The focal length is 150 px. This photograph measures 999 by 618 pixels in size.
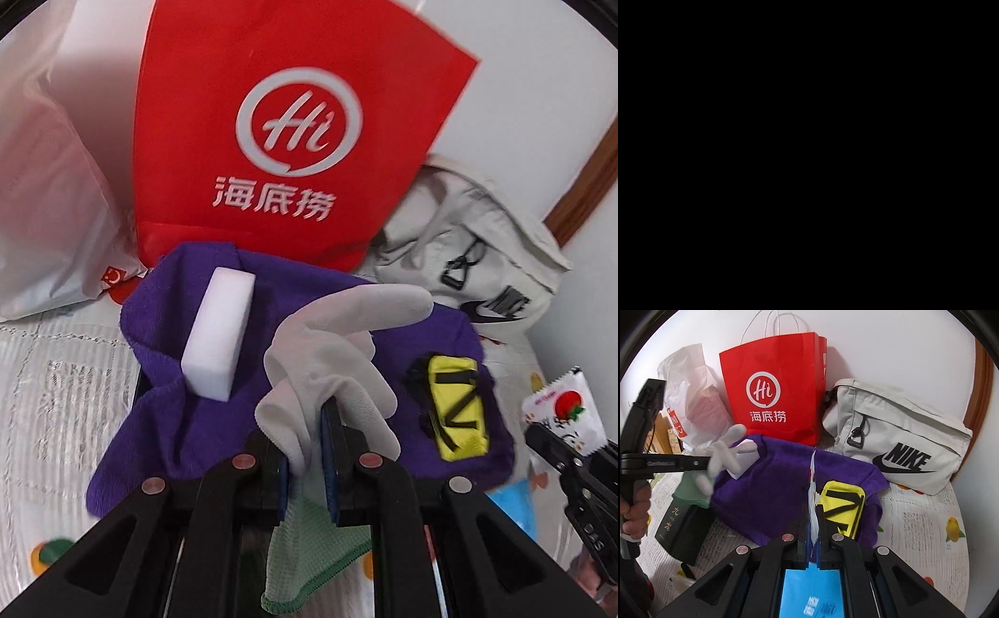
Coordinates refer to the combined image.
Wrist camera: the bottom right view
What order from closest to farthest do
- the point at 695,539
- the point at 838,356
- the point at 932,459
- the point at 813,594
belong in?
the point at 813,594 → the point at 695,539 → the point at 932,459 → the point at 838,356

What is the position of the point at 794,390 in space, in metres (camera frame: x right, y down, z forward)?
(-0.038, -0.160, 0.257)

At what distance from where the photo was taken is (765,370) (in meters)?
0.23

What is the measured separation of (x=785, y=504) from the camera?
25.0 cm

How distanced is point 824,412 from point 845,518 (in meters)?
0.26

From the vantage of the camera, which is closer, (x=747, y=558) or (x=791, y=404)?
(x=747, y=558)

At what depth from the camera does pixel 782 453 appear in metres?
0.34

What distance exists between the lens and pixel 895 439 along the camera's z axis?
228 mm

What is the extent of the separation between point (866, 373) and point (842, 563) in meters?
0.40

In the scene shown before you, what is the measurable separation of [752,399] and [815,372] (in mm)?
154

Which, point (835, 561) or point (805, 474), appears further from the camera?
point (805, 474)

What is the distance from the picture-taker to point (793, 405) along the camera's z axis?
0.28m

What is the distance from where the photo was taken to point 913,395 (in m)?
0.23

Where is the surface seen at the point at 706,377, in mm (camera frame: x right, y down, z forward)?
(-280, -244, 244)

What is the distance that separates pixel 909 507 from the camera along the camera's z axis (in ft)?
0.80

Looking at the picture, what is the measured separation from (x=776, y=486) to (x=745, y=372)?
0.840 ft

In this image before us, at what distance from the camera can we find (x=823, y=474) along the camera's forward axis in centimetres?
29.6
